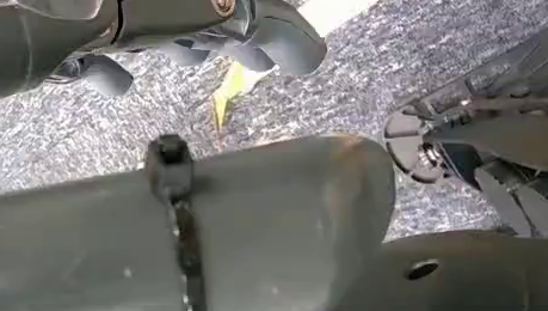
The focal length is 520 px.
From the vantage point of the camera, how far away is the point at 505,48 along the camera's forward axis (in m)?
0.595

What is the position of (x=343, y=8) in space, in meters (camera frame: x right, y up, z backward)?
(0.077, 0.169, -0.638)

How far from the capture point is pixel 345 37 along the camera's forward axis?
0.647 metres

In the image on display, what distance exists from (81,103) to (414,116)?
0.512 m

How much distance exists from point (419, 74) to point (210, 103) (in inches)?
10.82

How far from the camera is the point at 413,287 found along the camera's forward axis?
132 mm

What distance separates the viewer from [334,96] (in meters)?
0.674

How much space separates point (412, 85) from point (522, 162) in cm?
31.1

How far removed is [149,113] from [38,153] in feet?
0.877

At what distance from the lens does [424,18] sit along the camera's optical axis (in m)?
0.612

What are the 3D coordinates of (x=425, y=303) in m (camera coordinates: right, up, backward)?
(0.034, -0.034, -0.123)

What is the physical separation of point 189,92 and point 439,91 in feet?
1.082

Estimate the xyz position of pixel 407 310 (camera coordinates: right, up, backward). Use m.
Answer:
(0.030, -0.036, -0.124)

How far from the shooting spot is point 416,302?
12.5 centimetres

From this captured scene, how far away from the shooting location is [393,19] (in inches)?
24.55

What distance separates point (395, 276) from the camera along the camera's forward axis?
140 mm

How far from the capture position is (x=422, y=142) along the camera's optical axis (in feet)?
2.008
